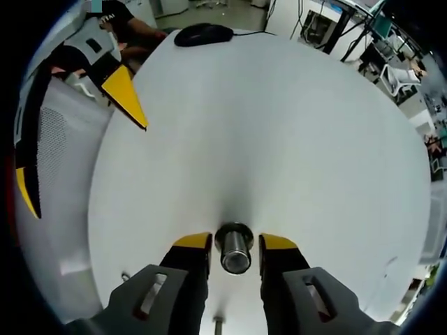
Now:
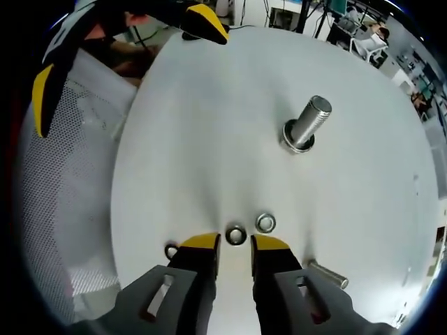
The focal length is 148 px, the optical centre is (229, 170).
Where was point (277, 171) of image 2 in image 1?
hidden
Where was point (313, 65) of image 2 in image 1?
[323, 111]
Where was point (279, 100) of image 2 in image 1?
[240, 175]
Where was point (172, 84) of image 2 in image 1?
hidden
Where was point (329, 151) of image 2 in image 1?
hidden
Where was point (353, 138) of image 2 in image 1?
[320, 233]
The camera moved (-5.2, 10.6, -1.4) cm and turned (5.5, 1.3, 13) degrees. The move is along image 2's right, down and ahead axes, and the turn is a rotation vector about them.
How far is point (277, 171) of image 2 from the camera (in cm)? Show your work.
In image 1: hidden, so can't triangulate
Estimated depth ≈ 13.9 cm
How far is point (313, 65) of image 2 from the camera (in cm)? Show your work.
In image 1: (323, 111)
Lens distortion: too large to triangulate
Estimated depth ≈ 19.5 cm
